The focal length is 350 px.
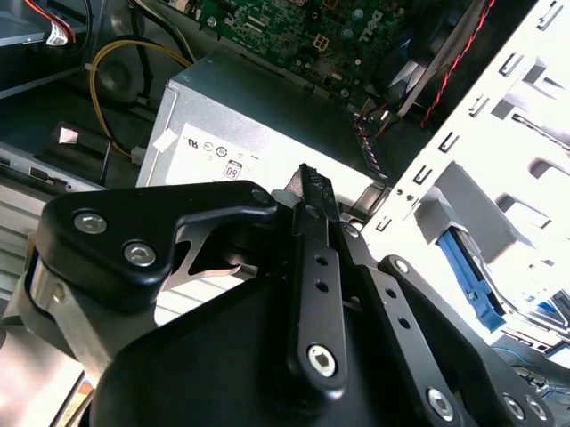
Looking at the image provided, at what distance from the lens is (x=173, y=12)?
11.76 inches

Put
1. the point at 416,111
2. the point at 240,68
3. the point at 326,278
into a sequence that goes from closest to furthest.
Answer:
1. the point at 326,278
2. the point at 416,111
3. the point at 240,68

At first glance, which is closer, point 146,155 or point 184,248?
point 184,248

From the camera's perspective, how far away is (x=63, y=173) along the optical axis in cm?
21.0

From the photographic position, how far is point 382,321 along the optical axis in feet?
0.266

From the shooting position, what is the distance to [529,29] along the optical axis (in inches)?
6.09

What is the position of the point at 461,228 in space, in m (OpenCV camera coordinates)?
(0.184, 0.017, 0.362)

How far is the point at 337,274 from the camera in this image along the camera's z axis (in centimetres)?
9.1

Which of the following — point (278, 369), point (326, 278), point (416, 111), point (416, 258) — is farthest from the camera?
point (416, 258)

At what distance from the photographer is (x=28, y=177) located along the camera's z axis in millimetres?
211

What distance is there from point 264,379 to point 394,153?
0.210 m

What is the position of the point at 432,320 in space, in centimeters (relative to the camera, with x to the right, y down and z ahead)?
(4.1, 3.1, 9.8)

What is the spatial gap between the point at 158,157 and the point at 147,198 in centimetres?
13.1

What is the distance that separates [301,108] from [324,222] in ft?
0.556

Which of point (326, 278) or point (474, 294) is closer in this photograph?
point (326, 278)

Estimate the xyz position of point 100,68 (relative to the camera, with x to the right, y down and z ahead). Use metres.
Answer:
(-0.171, -0.134, 0.325)

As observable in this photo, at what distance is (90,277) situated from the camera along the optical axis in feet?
0.226

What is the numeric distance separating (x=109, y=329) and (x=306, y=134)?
0.176 m

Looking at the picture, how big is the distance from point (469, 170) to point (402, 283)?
309mm

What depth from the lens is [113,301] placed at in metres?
0.070

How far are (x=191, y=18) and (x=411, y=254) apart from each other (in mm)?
349

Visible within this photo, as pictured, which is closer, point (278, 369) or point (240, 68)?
point (278, 369)

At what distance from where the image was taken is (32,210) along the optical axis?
8.78 inches
